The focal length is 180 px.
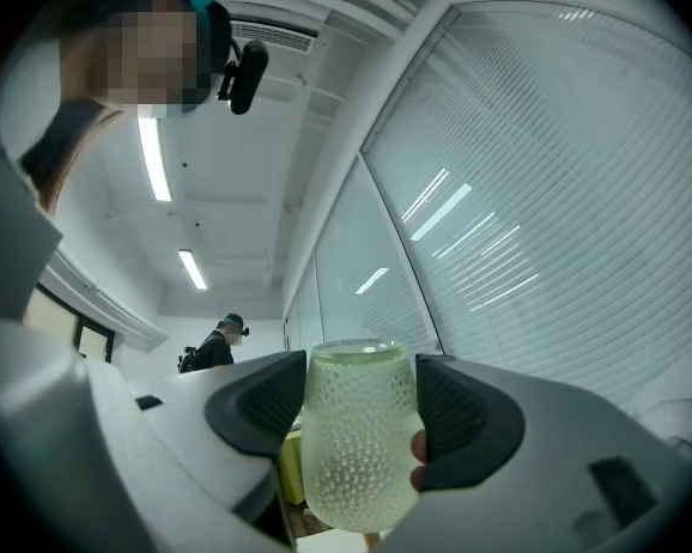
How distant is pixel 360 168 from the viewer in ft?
3.37

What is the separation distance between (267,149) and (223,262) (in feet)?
8.31

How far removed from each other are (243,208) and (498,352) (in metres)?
3.06

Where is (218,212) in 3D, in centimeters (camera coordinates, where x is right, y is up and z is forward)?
(-194.4, 93.3, 235.1)

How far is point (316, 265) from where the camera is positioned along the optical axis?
175.7cm

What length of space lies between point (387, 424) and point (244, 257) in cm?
387.8

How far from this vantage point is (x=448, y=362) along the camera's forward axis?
0.07 m

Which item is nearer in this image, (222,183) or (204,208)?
(222,183)

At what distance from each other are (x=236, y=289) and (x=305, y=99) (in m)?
4.14

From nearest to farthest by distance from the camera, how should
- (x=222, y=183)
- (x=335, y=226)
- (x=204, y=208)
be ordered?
1. (x=335, y=226)
2. (x=222, y=183)
3. (x=204, y=208)

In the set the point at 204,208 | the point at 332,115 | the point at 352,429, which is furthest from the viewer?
the point at 204,208

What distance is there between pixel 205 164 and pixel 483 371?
278.7 cm

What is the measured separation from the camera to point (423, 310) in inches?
21.96

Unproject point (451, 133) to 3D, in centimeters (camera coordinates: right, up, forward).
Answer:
(35.3, 48.4, 44.5)

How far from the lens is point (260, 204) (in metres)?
2.42

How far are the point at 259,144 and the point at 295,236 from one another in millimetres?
1510

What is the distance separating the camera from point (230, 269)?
3.55m

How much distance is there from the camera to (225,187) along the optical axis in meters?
2.04

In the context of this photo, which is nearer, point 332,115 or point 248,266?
point 332,115

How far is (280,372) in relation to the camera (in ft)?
0.24

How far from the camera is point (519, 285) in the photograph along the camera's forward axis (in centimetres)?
30.9

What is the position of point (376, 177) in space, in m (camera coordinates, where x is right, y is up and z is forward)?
(0.160, 0.532, 0.880)

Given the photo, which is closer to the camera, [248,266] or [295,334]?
[295,334]
